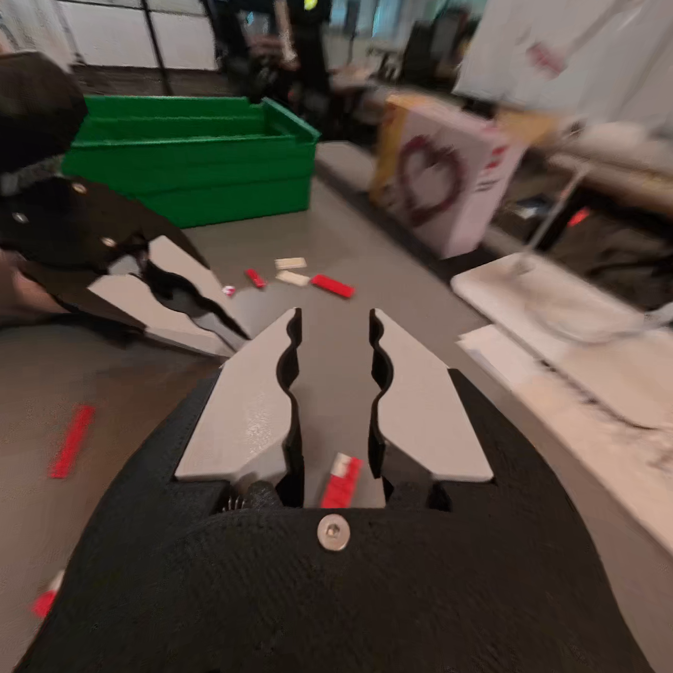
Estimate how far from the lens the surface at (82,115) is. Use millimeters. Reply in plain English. From the lens, the surface at (82,115) is about 135 mm away.
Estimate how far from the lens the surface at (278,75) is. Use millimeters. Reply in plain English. From the lens, the surface at (278,75) is about 2888 mm away.
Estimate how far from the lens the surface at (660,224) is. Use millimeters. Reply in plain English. From the lens, the surface at (660,224) is about 1088 mm away.
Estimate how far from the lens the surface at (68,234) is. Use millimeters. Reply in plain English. From the lens, the surface at (68,234) is about 179 mm away.
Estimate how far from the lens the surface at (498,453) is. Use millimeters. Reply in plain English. From the lens, the surface at (498,453) is about 68 mm away.
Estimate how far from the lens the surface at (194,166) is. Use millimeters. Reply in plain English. From the lens, the surface at (194,166) is about 326 mm away.
